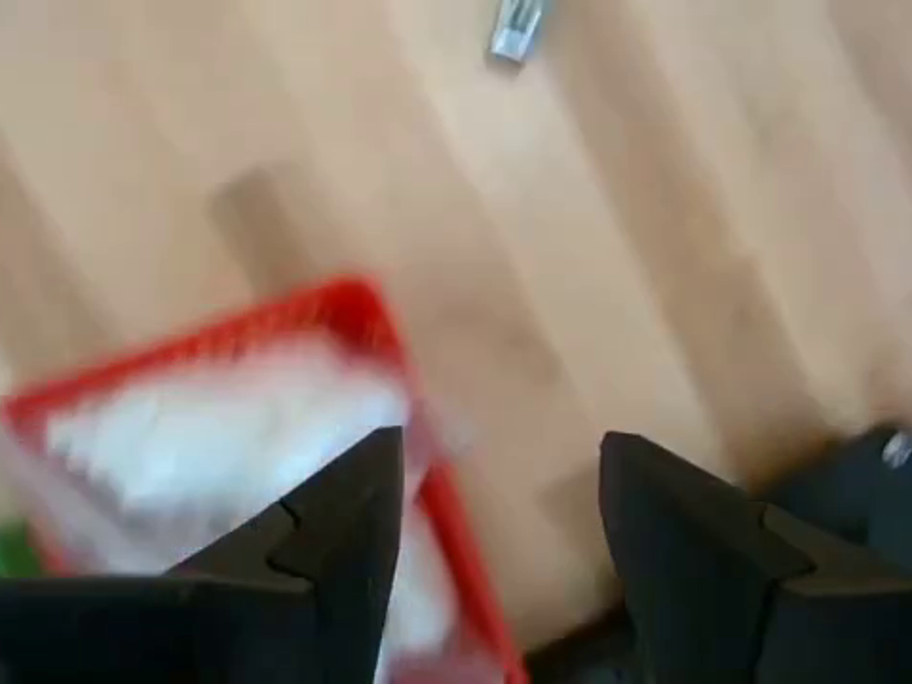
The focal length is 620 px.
Question: State the distance between the gripper fingertips and the red tray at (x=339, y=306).
Options: 8.6 cm | 14.3 cm | 23.6 cm | 38.9 cm
Answer: 8.6 cm

